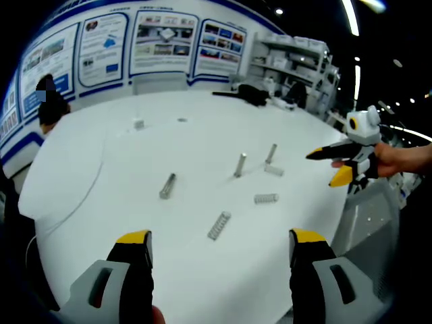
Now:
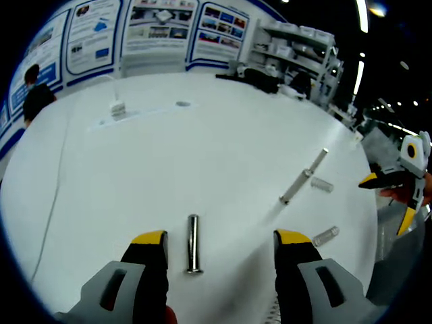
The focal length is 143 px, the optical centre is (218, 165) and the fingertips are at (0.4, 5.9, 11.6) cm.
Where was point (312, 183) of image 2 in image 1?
[266, 170]
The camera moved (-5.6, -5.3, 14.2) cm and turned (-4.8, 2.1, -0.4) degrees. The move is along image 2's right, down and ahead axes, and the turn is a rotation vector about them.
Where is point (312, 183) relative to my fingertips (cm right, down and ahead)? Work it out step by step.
In image 1: (266, 170)
Lens distortion: too large to triangulate
Depth ≈ 21.6 cm
Right of the camera ≈ 17.0 cm
Down from the camera ≈ 3.4 cm
Offset = (right, down, depth) - fingertips = (17.0, 3.4, 21.6) - (0.4, 5.9, 11.6) = (16.6, -2.5, 10.0) cm
Between the fingers? no
